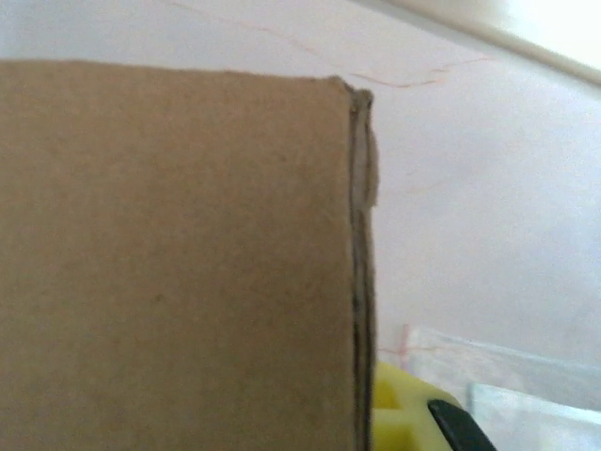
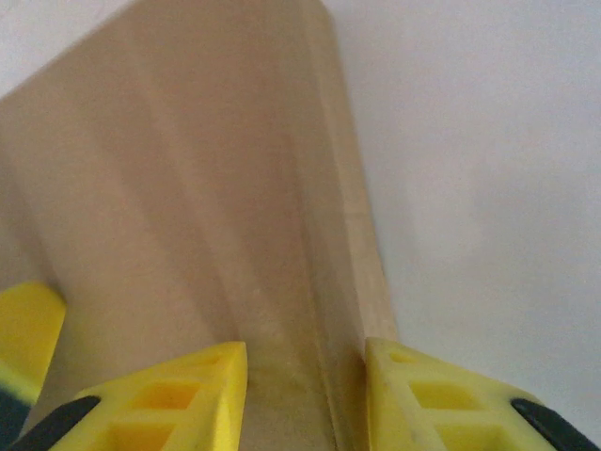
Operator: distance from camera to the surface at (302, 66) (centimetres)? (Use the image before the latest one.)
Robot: 24.5 cm
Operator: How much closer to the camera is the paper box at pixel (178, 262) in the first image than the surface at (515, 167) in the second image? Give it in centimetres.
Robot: 5.2 cm
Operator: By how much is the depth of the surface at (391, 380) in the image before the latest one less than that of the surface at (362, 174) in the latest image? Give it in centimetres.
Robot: 5.5 cm
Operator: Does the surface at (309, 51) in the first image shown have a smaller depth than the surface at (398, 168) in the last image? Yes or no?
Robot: no
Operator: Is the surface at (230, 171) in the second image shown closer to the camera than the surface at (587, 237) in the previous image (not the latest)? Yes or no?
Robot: yes
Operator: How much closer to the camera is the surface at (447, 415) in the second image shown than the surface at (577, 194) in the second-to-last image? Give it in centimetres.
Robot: 16.9 cm
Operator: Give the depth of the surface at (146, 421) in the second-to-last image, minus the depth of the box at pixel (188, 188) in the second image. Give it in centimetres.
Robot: -5.2 cm
